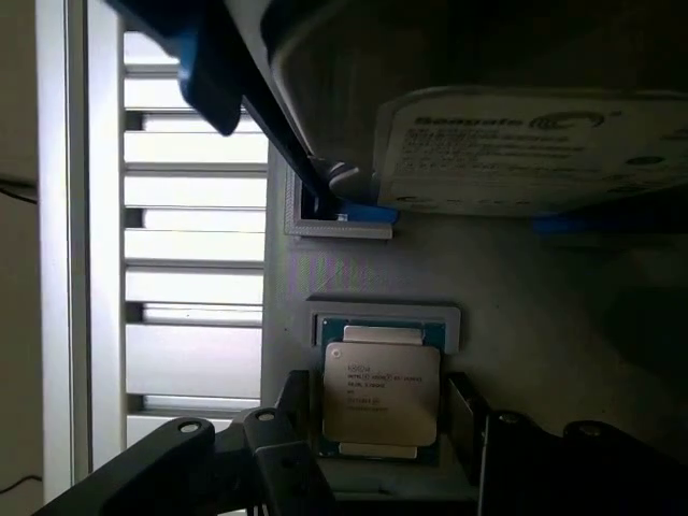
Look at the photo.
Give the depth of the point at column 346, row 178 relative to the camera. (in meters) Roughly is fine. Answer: 0.10 meters
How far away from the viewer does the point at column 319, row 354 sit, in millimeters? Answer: 167 millimeters
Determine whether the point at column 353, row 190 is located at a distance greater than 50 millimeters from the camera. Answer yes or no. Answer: yes
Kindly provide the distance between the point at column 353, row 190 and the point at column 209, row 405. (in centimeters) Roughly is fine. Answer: 12 centimeters
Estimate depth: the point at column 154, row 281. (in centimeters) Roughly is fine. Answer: 18 centimeters
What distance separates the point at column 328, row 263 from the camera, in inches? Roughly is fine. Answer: 7 inches
